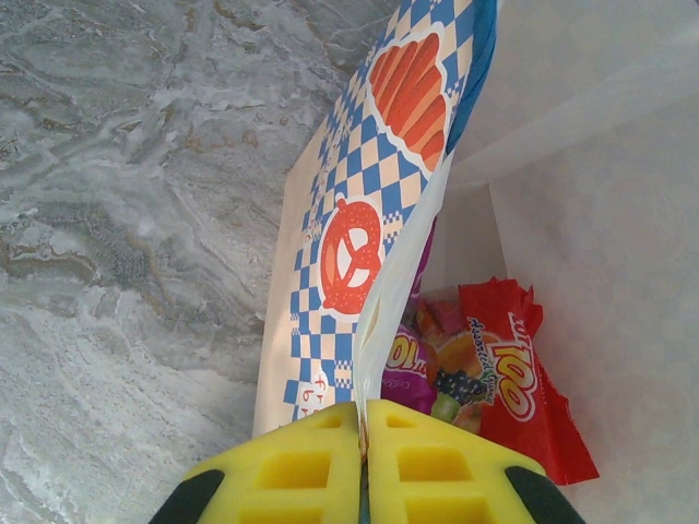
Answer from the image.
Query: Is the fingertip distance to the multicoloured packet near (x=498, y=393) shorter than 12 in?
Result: yes
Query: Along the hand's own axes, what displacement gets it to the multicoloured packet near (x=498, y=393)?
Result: right: 3.4 in, down: 4.6 in and forward: 5.4 in
